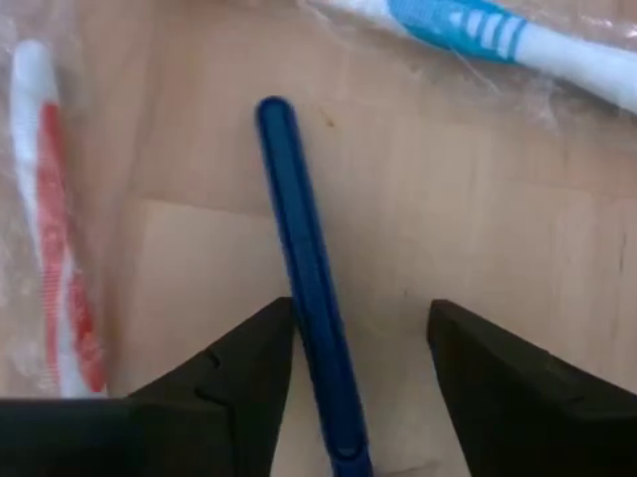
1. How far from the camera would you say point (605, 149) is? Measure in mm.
Looks like 106mm.
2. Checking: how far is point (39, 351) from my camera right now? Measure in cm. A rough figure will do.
11cm, roughly.
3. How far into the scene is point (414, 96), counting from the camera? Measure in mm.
It's roughly 108mm from the lens.
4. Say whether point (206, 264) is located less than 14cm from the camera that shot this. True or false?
true
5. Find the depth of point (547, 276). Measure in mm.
The camera is 106mm from point (547, 276).
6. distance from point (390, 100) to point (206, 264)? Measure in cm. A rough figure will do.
Roughly 6cm.
